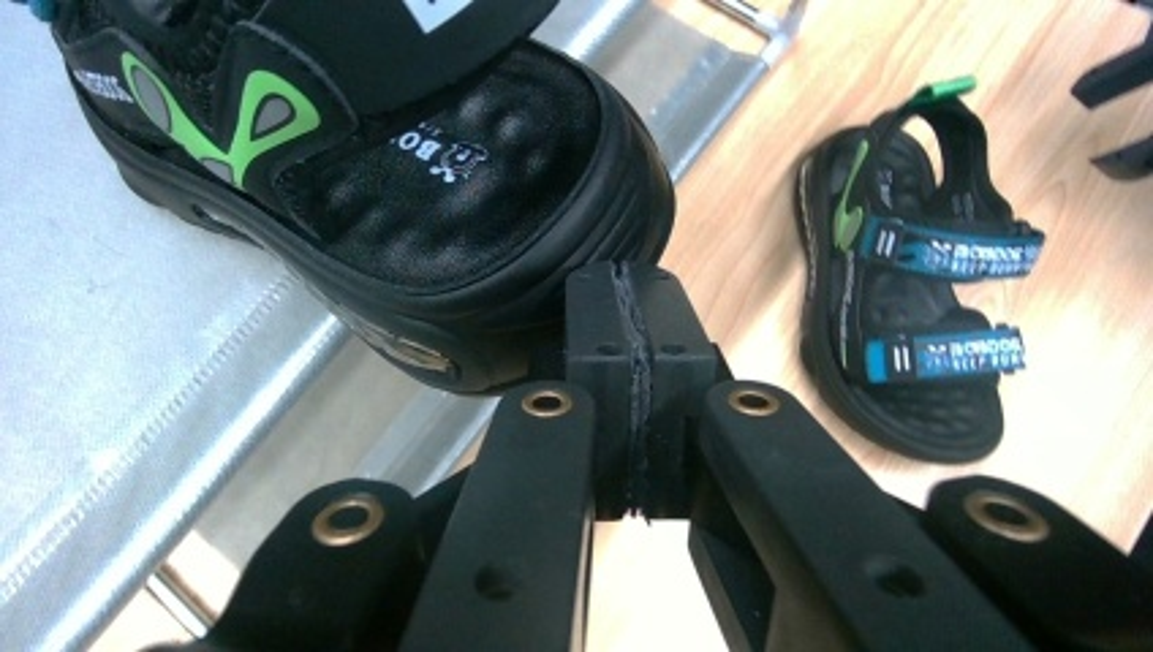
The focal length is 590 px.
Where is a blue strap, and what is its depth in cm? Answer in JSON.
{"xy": [939, 357], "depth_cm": 26.5}
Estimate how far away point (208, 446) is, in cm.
13.6
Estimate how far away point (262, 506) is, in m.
0.32
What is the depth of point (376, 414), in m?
0.33
